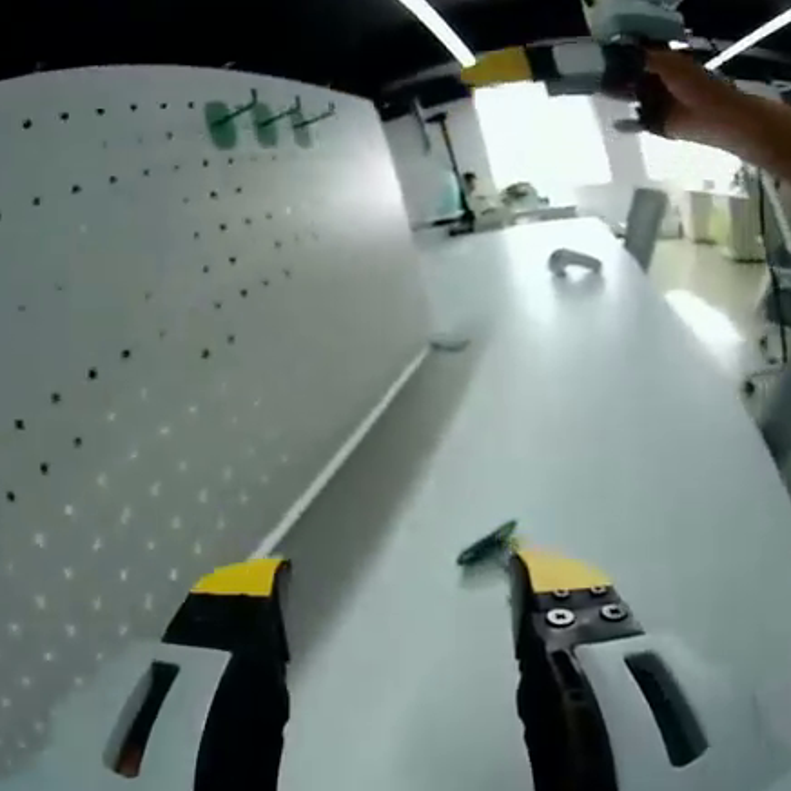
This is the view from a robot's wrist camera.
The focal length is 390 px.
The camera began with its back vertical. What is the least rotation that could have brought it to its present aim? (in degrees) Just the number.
26
